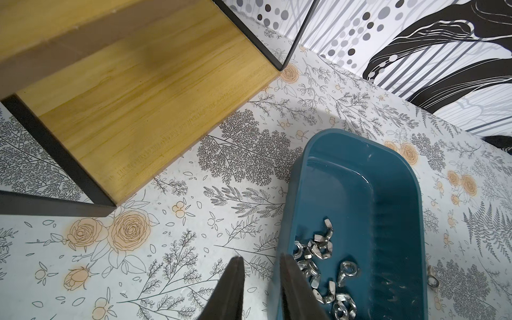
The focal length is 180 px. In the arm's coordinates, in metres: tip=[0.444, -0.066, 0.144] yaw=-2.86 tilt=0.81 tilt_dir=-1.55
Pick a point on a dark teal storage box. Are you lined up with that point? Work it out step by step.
Dark teal storage box: pixel (354, 182)
Spot straight below the gripper: (229, 239)
Error right in the picture ≈ 0.187 m
Error up in the picture ≈ 0.070 m
Picture right, in the arm's axes = (cos(yaw), sin(yaw)) = (cos(-2.86), sin(-2.86)) = (-0.961, -0.278)
Picture up, in the arm's axes = (-sin(yaw), cos(yaw)) = (0.278, -0.961)
Move = error right · picture right + error up · picture up = 0.187 · (-0.961, -0.278) + 0.070 · (0.278, -0.961) = (-0.160, -0.119) m
Goal = tip + move = (0.444, -0.066) + (-0.160, -0.119) = (0.284, -0.185) m
Distance to move = √((-0.160)² + (-0.119)²) = 0.199 m
Lined up (within 0.02 m)? 0.199 ≥ 0.02, so no
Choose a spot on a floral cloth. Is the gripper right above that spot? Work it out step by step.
Floral cloth: pixel (137, 263)
Spot straight below the gripper: (229, 239)
Error right in the picture ≈ -0.095 m
Error up in the picture ≈ -0.020 m
Picture right, in the arm's axes = (cos(yaw), sin(yaw)) = (cos(-2.86), sin(-2.86)) = (-0.961, -0.278)
Picture up, in the arm's axes = (-sin(yaw), cos(yaw)) = (0.278, -0.961)
Move = error right · picture right + error up · picture up = -0.095 · (-0.961, -0.278) + (-0.020) · (0.278, -0.961) = (0.086, 0.046) m
Goal = tip + move = (0.444, -0.066) + (0.086, 0.046) = (0.530, -0.020) m
Distance to move = √(0.086² + 0.046²) = 0.098 m
Lined up (within 0.02 m)? 0.098 ≥ 0.02, so no
